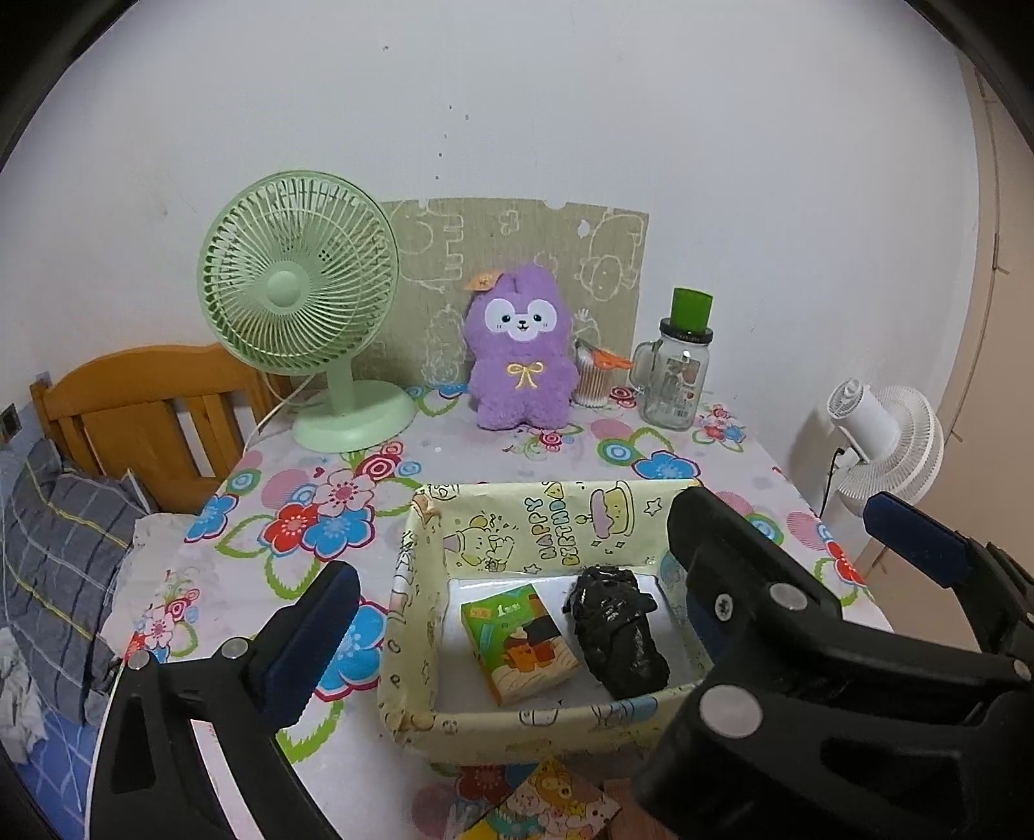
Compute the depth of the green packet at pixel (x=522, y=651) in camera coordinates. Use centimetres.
Looks like 21.9 centimetres.
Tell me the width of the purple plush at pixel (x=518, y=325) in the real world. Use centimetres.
I'd put it at 12.2 centimetres.
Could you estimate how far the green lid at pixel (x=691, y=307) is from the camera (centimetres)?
I'd estimate 43.4 centimetres.
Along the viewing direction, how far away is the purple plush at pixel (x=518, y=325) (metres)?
0.473 metres.
